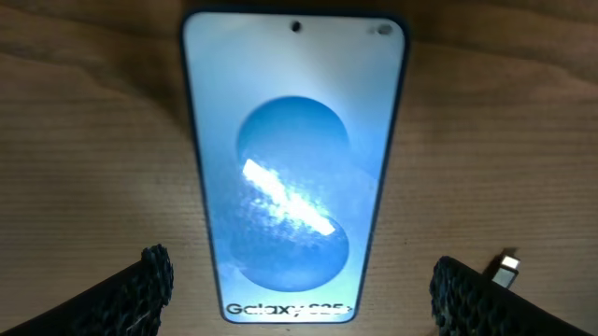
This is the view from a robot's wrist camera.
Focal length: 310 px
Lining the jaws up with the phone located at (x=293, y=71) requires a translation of 0.002 m left and 0.057 m up.
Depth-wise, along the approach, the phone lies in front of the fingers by 0.034 m.
